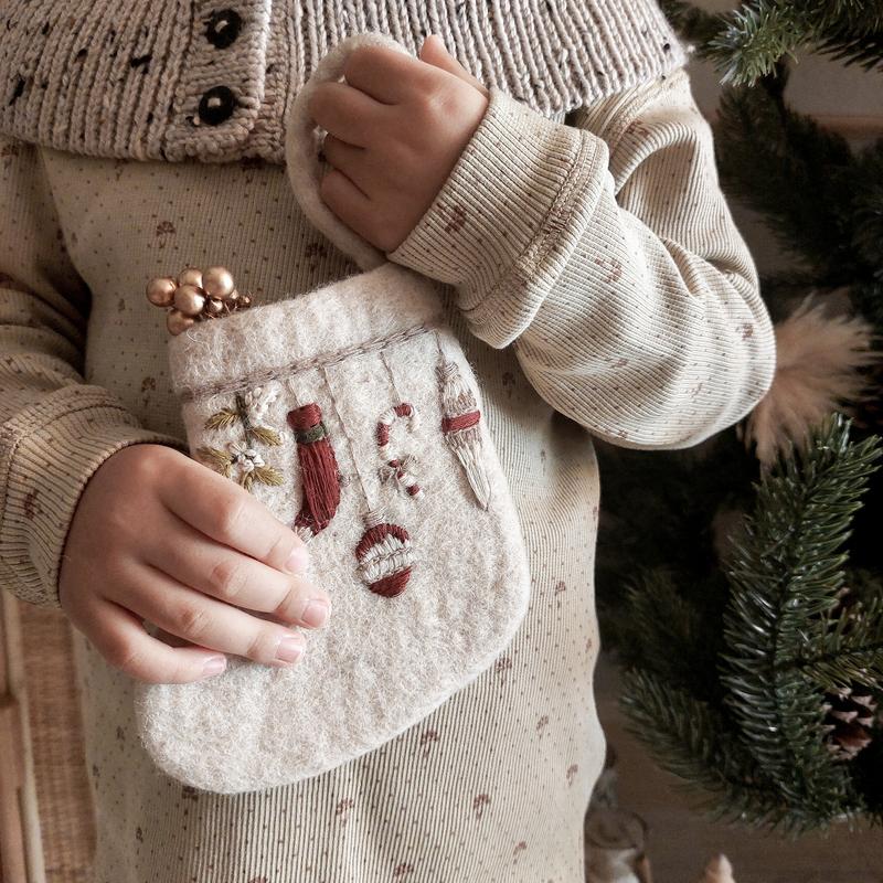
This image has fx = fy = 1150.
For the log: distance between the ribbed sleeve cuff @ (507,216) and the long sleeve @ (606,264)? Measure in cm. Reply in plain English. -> A string stretched from the ribbed sleeve cuff @ (507,216) to the long sleeve @ (606,264) would measure 4.9 cm.
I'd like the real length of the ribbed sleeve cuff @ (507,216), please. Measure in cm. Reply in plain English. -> The longest side of the ribbed sleeve cuff @ (507,216) is approximately 8.6 cm.
